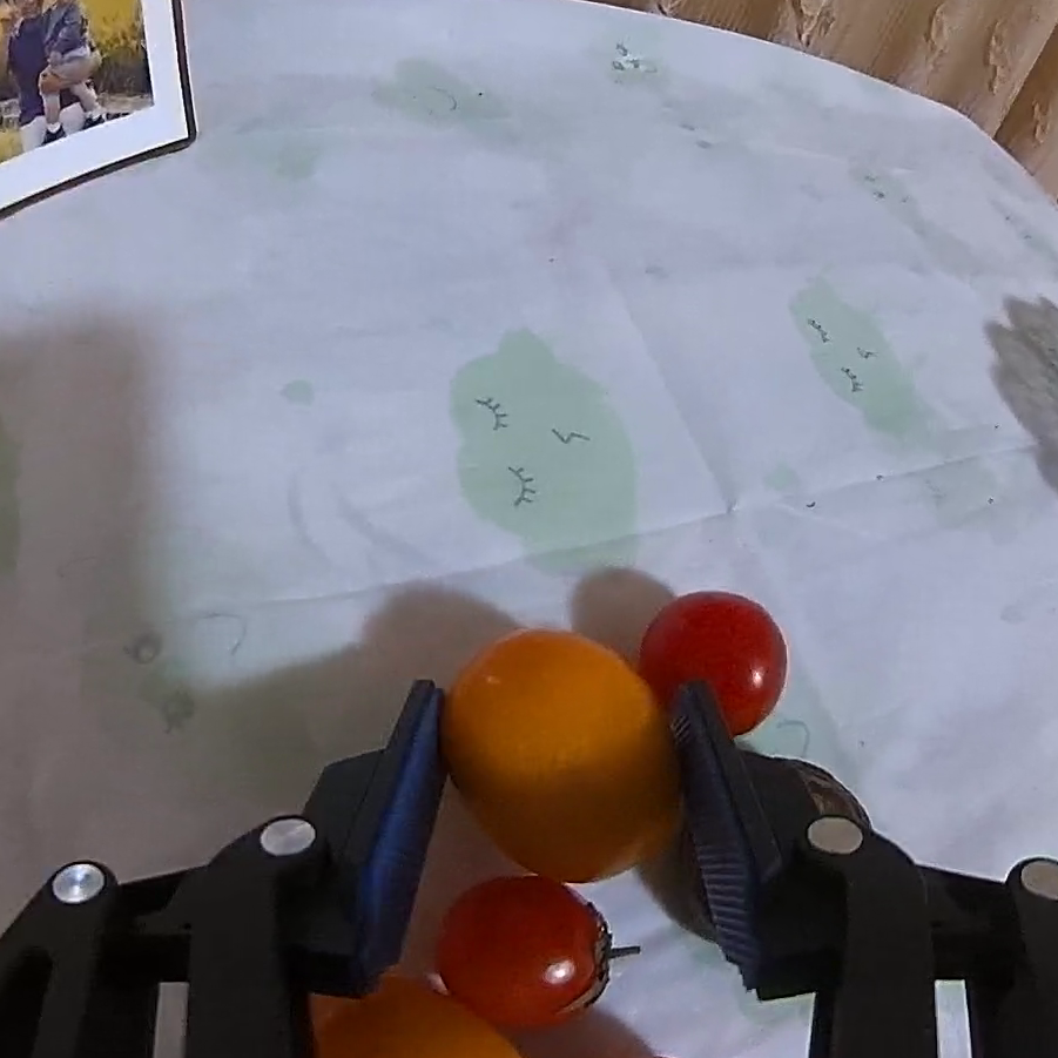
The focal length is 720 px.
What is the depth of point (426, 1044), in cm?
7.7
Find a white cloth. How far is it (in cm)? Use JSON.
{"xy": [134, 537], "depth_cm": 13.5}
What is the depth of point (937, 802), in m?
0.145
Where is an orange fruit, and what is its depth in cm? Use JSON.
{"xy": [558, 743], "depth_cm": 10.2}
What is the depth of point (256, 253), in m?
0.189
